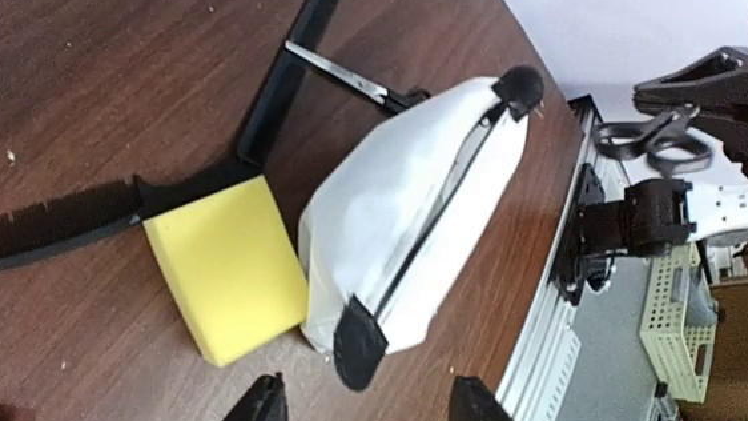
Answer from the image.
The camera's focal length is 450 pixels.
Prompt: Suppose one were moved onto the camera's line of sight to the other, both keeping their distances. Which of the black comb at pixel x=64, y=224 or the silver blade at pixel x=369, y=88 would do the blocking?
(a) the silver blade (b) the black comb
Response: (b) the black comb

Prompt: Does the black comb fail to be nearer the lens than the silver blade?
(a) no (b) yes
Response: (a) no

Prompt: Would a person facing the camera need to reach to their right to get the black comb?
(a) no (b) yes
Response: (b) yes

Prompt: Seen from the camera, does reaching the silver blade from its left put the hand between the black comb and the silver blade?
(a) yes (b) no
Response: (a) yes

